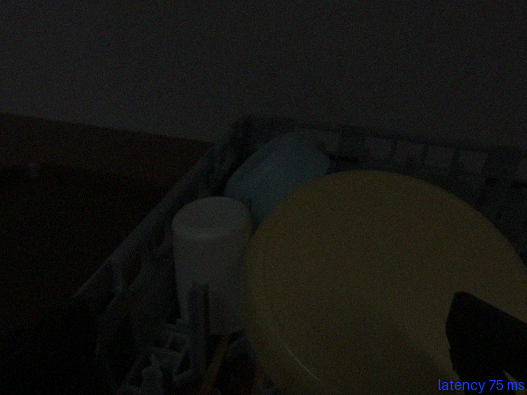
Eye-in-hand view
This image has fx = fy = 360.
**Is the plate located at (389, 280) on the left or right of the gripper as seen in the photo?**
right

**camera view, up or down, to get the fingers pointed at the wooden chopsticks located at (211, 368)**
down

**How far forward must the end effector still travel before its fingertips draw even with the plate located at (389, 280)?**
approx. 99mm

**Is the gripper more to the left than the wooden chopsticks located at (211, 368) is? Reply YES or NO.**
NO

